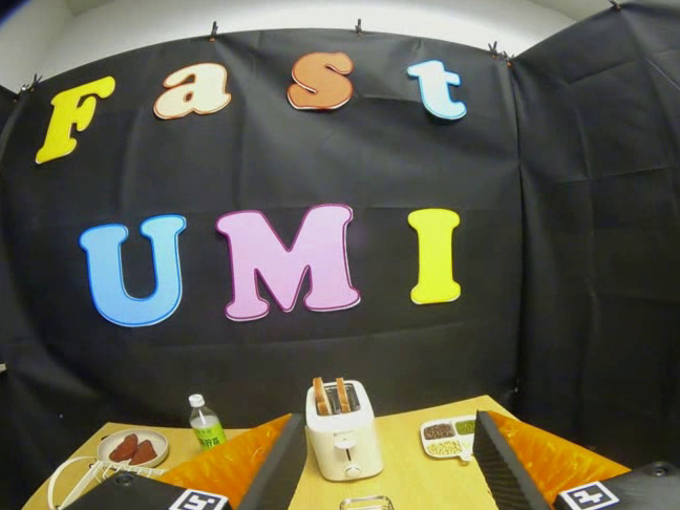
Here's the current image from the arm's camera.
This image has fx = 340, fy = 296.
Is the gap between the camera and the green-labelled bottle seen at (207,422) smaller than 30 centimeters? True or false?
false
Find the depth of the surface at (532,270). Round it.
Estimated at 98 centimeters.
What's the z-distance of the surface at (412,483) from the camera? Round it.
48 centimeters or so.
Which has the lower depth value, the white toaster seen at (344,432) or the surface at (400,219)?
The white toaster seen at (344,432) is closer.
